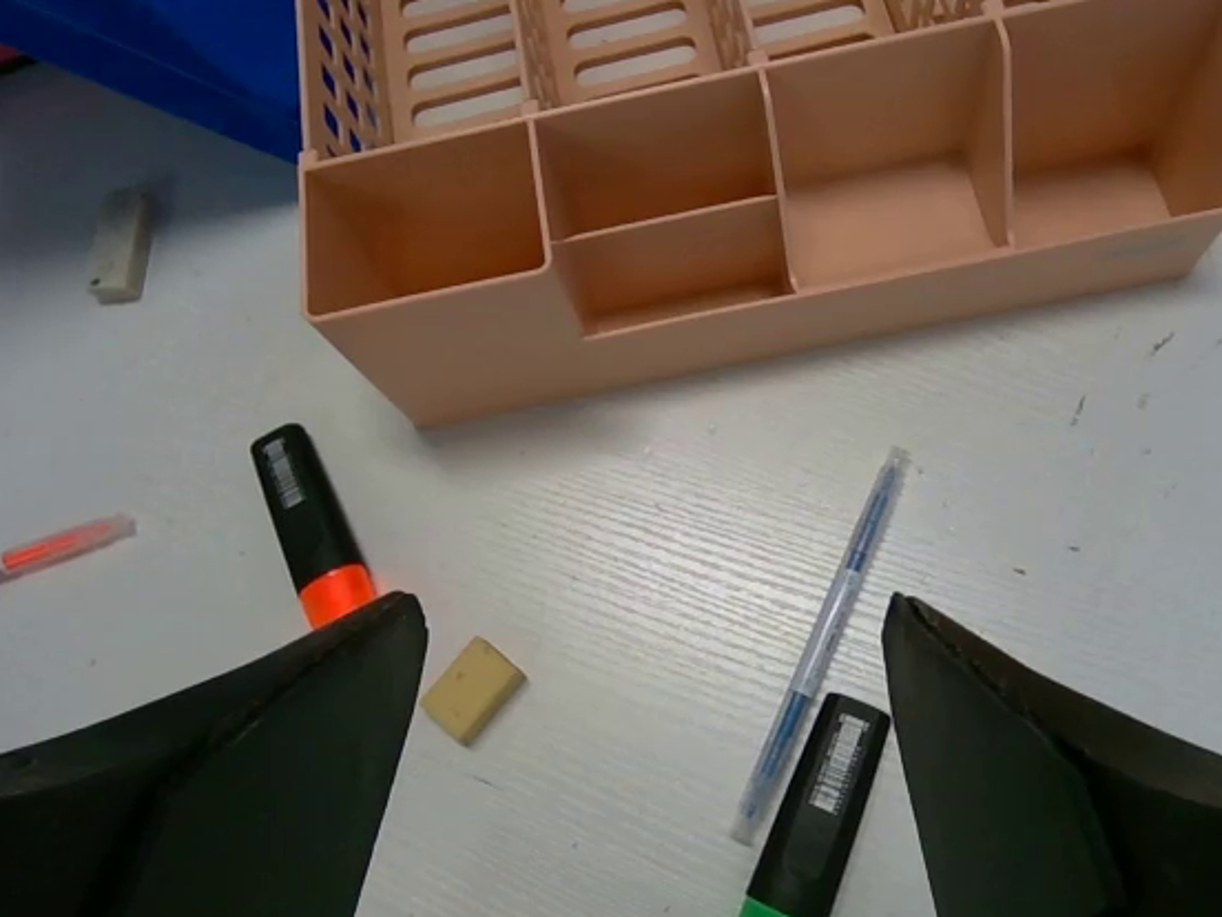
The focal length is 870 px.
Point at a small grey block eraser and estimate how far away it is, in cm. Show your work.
Position in the image: (125, 220)
Endpoints: (93, 242), (148, 249)
Size in the image = √((148 - 93)² + (249 - 242)²) = 55 px
Physical size ≈ 2.4 cm
Distance = focal length · physical size / size in the image = 870 · 2.4 / 55 = 38.0 cm
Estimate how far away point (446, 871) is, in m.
0.305
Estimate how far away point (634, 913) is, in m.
0.293
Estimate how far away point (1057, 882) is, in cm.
8.3
